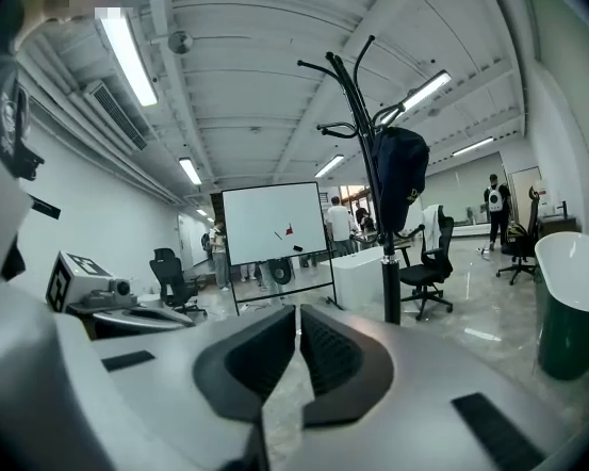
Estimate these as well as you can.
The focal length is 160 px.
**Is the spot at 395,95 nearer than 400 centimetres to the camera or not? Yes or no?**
yes

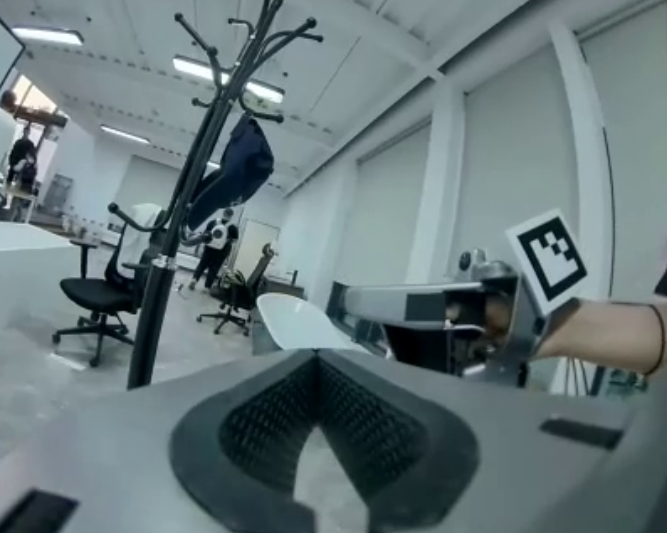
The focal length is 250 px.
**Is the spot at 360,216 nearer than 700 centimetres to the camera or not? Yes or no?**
yes

